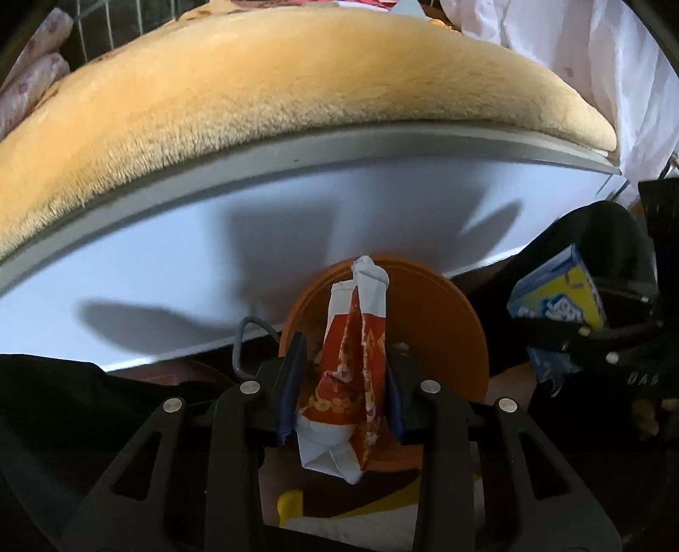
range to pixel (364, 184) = 201mm
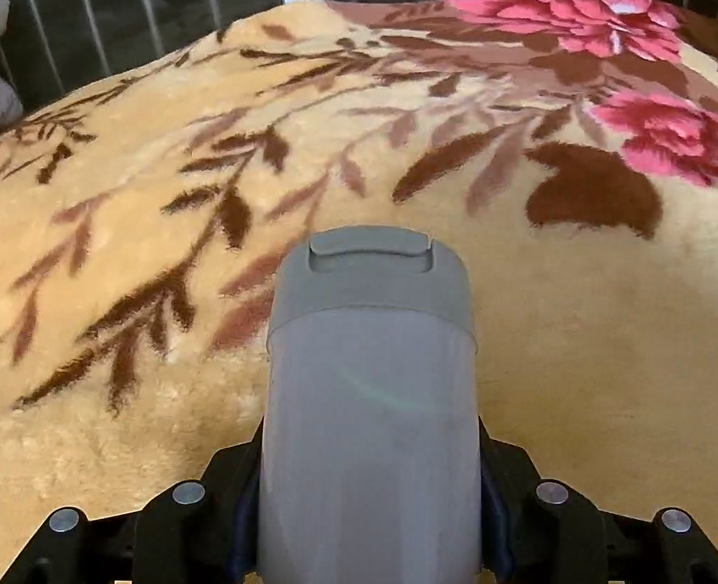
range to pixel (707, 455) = 100mm
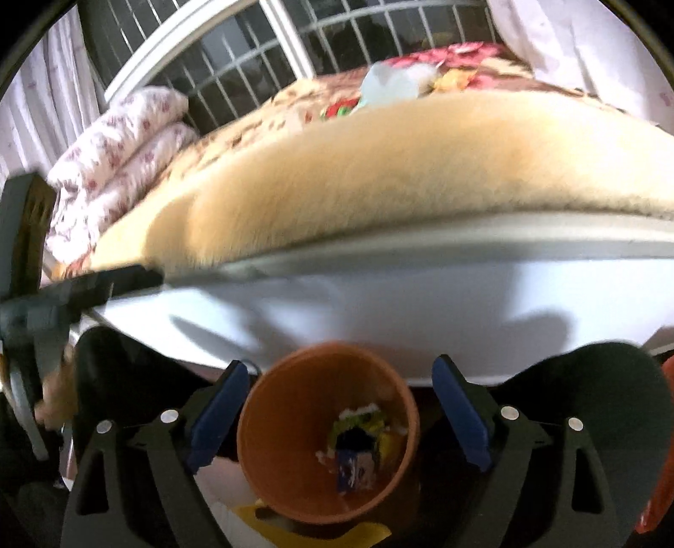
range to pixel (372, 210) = 142mm
